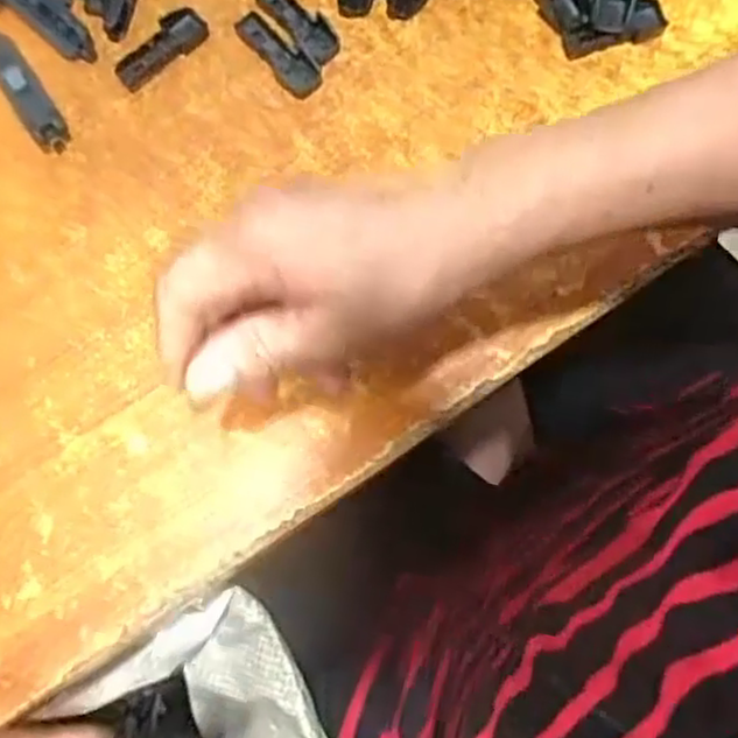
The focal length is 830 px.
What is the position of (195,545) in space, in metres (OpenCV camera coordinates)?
(-0.077, 0.078, 0.367)

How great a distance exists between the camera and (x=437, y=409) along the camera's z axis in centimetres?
37.9

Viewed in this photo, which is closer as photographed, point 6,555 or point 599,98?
point 6,555

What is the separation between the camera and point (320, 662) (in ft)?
1.603

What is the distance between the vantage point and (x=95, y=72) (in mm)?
420

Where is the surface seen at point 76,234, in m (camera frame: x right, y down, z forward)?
(-0.141, -0.065, 0.399)

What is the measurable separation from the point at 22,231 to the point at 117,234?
0.046 metres

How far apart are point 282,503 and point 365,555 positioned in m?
0.169

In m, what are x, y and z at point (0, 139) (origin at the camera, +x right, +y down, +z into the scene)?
(-0.183, -0.114, 0.411)

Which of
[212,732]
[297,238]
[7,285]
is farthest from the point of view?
[212,732]

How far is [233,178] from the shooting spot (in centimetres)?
40.8

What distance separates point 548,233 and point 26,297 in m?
0.250

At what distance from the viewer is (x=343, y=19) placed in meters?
0.424

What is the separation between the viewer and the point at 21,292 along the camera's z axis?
1.289ft

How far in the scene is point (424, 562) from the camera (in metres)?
0.527

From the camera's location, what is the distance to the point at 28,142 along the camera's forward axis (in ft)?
1.343

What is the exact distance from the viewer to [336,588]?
1.692 ft

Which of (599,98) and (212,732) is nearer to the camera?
(599,98)

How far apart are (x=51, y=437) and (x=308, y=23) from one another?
0.237 metres

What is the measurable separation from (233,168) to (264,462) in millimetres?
146

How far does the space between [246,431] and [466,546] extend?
211 millimetres

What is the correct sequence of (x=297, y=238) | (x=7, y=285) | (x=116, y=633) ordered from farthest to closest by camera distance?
(x=7, y=285), (x=116, y=633), (x=297, y=238)
